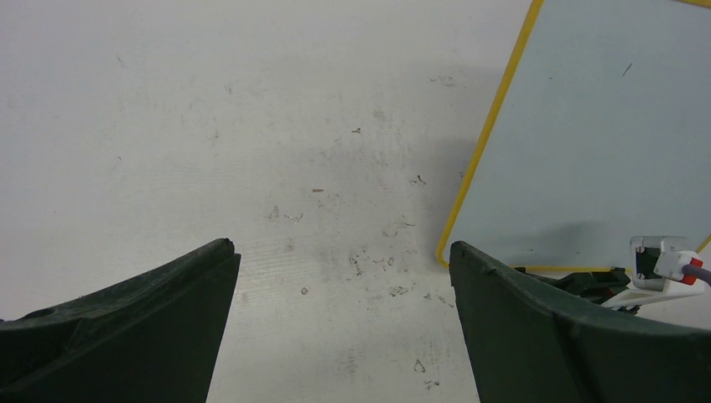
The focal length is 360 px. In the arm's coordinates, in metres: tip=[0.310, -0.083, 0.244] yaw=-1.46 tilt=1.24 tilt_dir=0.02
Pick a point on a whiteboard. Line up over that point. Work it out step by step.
Whiteboard: at (594, 165)
Spot straight below the gripper: (288, 298)
Offset right in the image ≈ 0.265 m
Offset up in the image ≈ 0.119 m
Image right, in the arm's axes = (cos(yaw), sin(yaw)) = (cos(-1.46), sin(-1.46)) = (0.111, -0.994)
Image up, in the arm's axes = (-sin(yaw), cos(yaw)) = (0.994, 0.111)
Move = offset right × image right + offset up × image up = 0.265 × (0.111, -0.994) + 0.119 × (0.994, 0.111) = (0.148, -0.250) m
Goal = tip + move = (0.310, -0.083) + (0.148, -0.250) = (0.458, -0.333) m
Distance to move = √(0.148² + (-0.250)²) = 0.291 m
Lined up already (within 0.02 m)? 0.291 ≥ 0.02, so no
